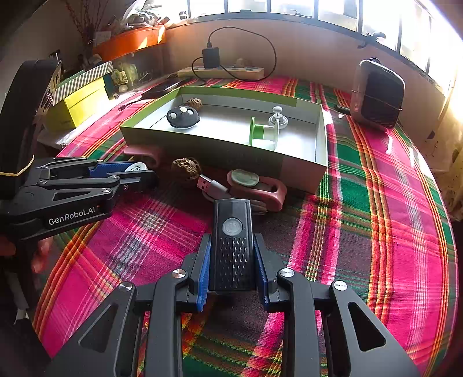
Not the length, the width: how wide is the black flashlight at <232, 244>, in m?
Roughly 0.026 meters
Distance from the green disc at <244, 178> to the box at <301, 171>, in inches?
Roughly 1.9 inches
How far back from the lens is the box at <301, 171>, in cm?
Roughly 14.0 centimeters
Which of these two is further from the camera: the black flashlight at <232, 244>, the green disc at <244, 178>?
The green disc
